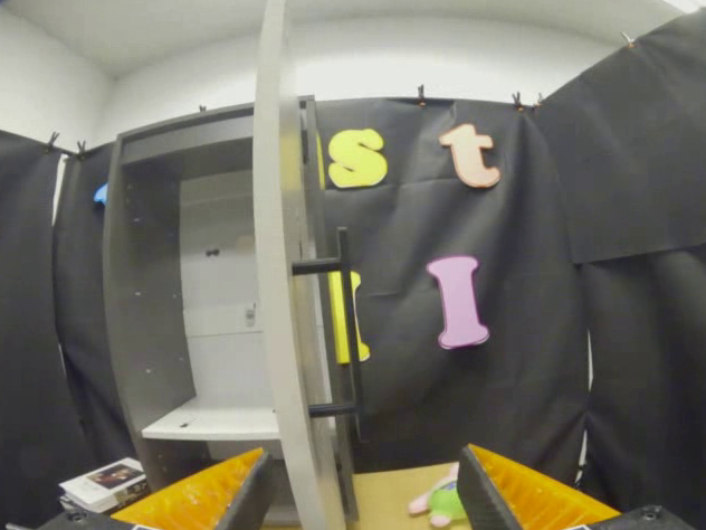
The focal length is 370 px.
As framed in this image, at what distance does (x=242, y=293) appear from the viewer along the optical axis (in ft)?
2.662

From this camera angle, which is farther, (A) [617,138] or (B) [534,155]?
(B) [534,155]

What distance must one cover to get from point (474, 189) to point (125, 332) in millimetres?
1074

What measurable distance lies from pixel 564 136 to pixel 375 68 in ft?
2.636

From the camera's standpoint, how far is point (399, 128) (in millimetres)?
1191

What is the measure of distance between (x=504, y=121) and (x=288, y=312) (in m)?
1.306

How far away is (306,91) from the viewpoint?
4.201 feet

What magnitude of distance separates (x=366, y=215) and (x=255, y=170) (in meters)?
0.963

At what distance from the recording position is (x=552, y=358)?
99.9 centimetres

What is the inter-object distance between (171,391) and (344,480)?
42.8 cm

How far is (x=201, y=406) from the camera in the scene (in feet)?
2.182

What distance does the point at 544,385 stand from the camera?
0.989 meters

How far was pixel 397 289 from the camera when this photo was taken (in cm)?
107.8

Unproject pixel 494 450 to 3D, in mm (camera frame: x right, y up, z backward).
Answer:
(477, -686, -977)

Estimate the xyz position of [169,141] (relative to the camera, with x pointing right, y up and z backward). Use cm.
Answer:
(-33.0, 26.7, -55.7)

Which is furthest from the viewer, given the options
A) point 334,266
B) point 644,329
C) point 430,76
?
point 430,76

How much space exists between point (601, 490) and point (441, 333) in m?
0.912

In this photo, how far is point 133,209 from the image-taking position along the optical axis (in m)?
0.606

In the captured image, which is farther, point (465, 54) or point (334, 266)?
point (465, 54)

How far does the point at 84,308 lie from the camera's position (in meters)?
0.989

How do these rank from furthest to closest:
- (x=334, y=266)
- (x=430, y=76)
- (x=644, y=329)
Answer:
(x=430, y=76) > (x=644, y=329) > (x=334, y=266)

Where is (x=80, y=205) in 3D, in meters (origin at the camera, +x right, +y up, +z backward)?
(-1.047, 0.311, -1.079)

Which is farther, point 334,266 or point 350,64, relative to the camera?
point 350,64
